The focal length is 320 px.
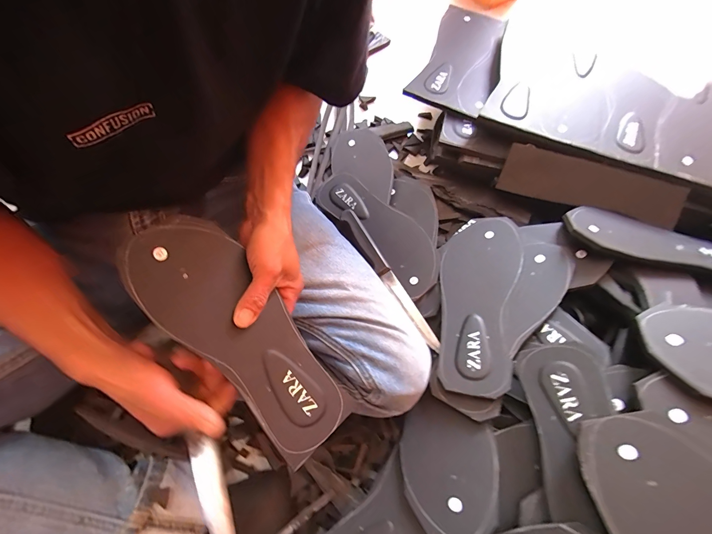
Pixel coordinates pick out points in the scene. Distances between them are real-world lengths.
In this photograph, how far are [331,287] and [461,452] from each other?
23.0 cm

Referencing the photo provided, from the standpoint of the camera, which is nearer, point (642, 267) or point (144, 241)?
point (144, 241)

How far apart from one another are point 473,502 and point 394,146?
1.820ft

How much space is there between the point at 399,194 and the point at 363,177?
68mm

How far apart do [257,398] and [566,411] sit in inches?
11.91

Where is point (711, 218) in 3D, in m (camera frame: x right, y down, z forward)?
(0.499, -0.068, 0.453)

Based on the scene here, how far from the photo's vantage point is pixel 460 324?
0.412 m

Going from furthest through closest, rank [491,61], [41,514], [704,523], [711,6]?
[491,61]
[711,6]
[41,514]
[704,523]

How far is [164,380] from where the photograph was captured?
0.285 meters

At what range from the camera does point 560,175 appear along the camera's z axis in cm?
48.4

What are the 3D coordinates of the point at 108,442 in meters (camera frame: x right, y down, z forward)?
(-0.306, 0.217, 0.398)

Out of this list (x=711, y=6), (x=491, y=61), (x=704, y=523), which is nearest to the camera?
(x=704, y=523)

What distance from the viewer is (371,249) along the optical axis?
1.573 feet

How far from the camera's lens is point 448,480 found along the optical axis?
340mm

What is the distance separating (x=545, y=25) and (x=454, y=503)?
100.5 cm

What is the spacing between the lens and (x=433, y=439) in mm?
370

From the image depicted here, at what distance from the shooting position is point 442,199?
0.565m

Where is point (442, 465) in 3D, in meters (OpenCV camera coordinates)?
(0.094, 0.215, 0.351)

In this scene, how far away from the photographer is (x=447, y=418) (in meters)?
0.380

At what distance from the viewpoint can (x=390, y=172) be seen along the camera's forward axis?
54.7 cm

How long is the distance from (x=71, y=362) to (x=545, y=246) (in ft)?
1.764

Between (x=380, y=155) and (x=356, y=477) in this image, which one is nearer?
(x=356, y=477)

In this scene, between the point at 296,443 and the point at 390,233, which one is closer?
the point at 296,443
